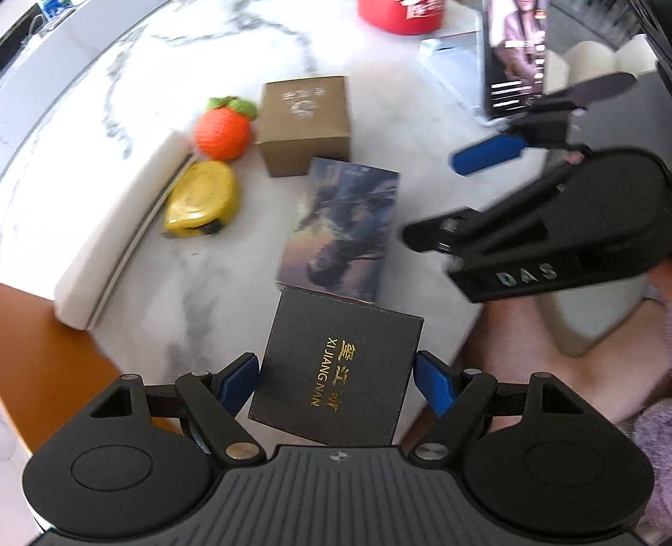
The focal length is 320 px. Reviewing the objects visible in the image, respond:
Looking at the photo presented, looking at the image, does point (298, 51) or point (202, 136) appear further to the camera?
point (298, 51)

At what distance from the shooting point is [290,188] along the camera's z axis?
0.205m

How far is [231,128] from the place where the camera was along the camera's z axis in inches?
7.43

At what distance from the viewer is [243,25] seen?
26.8 centimetres

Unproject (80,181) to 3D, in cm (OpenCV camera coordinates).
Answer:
(-24.0, -8.8, 22.3)

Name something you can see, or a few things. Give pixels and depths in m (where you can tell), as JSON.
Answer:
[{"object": "picture-covered box", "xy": [344, 232]}, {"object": "brown box", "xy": [305, 122], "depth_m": 0.170}, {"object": "white roll", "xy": [117, 225], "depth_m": 0.186}, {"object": "marble table", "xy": [402, 122], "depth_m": 0.217}, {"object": "black box", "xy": [337, 368], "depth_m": 0.140}, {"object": "yellow tape measure", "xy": [204, 202], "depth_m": 0.185}]

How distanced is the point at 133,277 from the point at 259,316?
0.101m

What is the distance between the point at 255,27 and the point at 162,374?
33.9cm

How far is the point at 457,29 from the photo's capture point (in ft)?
0.842

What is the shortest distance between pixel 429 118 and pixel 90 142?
1.048 ft

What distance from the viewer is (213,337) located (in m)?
0.181

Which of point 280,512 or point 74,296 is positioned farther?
point 74,296

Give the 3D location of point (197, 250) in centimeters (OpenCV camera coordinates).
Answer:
(-9.0, -1.5, 19.7)

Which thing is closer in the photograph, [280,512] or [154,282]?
[280,512]

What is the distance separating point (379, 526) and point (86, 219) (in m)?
0.291

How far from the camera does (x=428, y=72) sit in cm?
23.3

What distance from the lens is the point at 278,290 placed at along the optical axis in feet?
0.616

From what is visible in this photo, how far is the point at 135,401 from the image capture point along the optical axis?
7.2 cm
